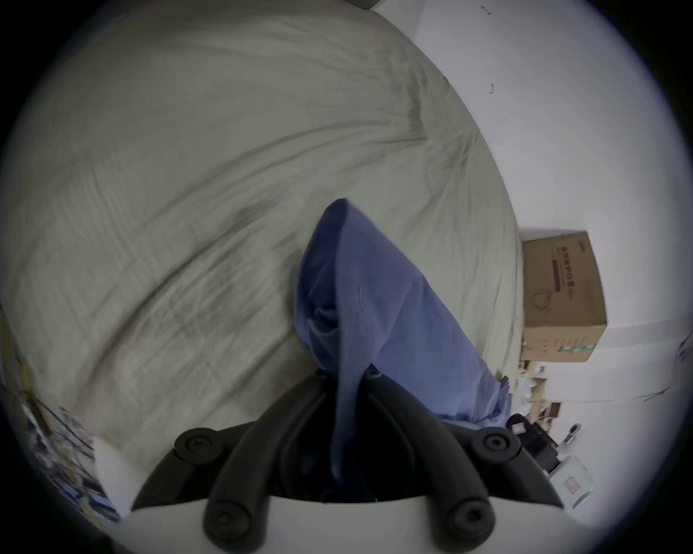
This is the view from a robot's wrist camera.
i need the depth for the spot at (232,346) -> 8.0 cm
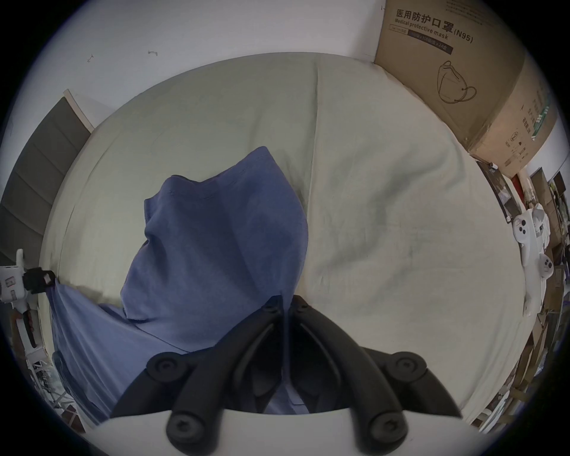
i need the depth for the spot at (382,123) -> 19.8 cm
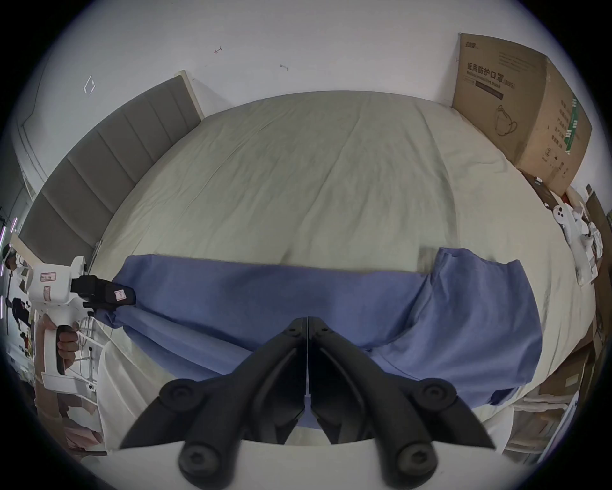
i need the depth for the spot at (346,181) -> 28.5 cm
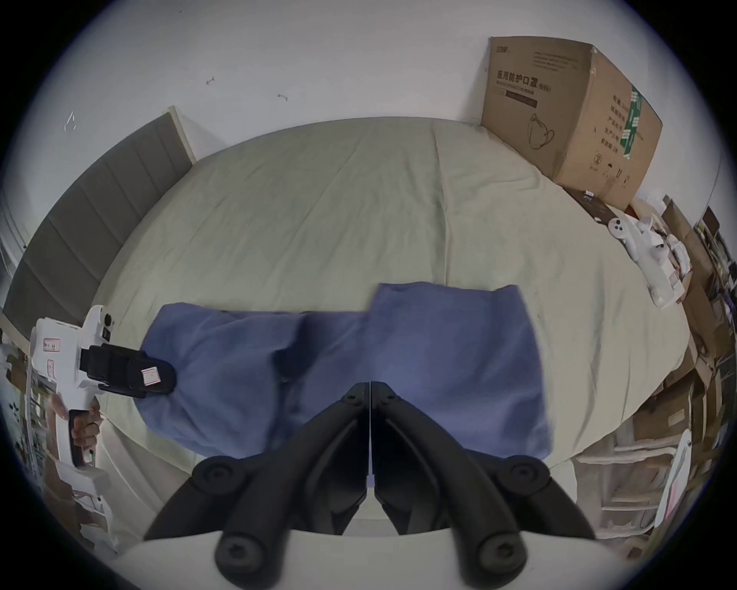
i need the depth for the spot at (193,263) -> 30.7 cm
